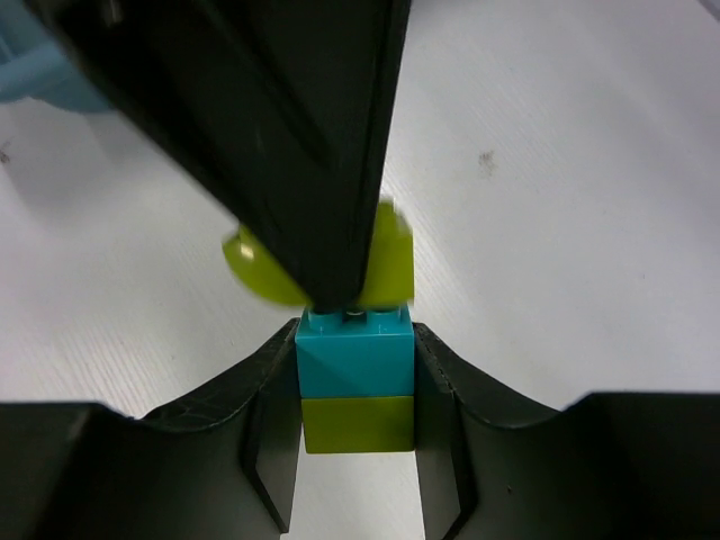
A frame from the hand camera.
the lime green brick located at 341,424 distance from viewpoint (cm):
12.5
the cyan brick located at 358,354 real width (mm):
30
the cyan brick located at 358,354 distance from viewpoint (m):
0.116
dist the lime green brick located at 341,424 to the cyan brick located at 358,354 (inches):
0.9
